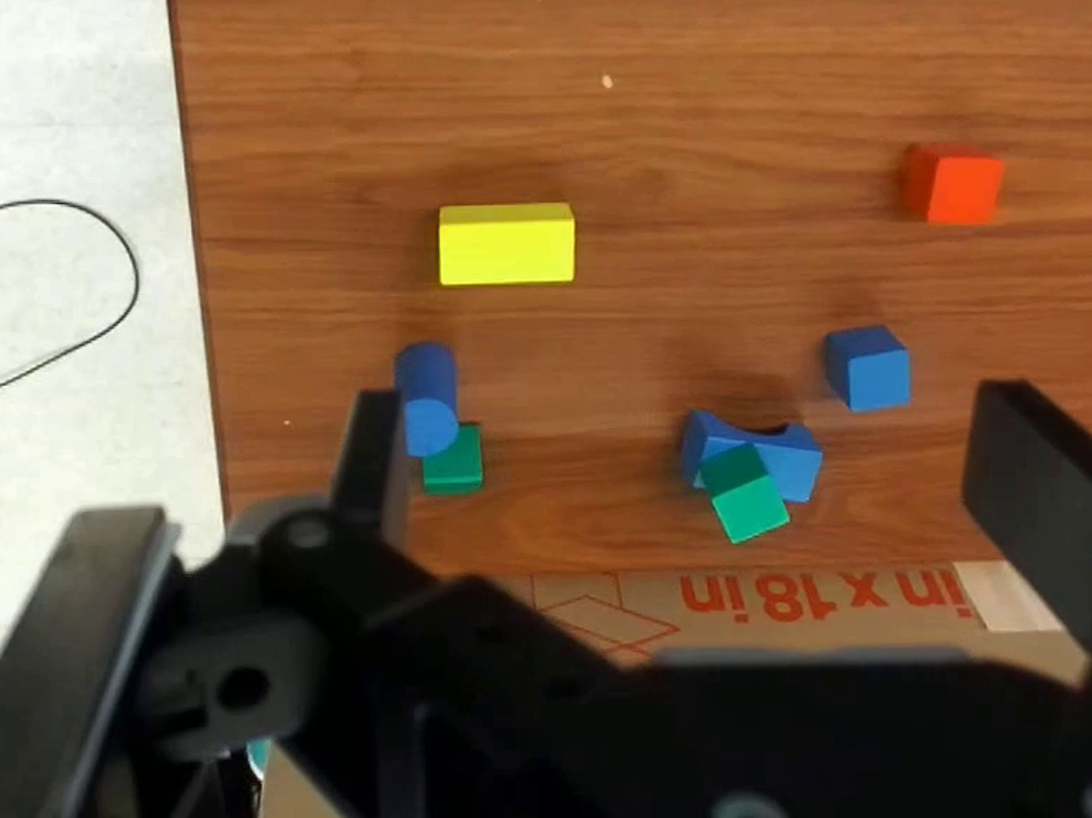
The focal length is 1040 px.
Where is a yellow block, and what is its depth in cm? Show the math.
Position in the image: (507, 241)
Endpoints: (438, 246), (573, 242)
Span in pixels = √((573 − 438)² + (246 − 242)²) = 135 px
Physical span ≈ 6.1 cm
Depth = focal length × physical span / span in pixels = 1040 × 6.1 / 135 = 47.0 cm
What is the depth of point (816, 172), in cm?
49.2
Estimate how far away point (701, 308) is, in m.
0.517
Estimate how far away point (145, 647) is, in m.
0.097
